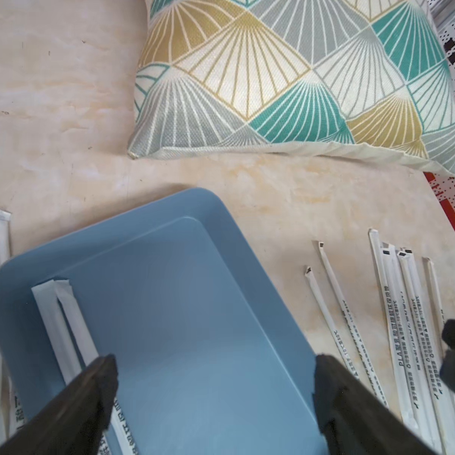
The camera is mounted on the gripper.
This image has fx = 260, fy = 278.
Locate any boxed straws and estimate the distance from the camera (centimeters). <60, 327>, 18.7 cm
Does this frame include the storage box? yes
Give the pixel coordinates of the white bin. This photo doesn't show any white bin.
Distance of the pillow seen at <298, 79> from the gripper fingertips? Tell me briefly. It measures 21.9 cm.
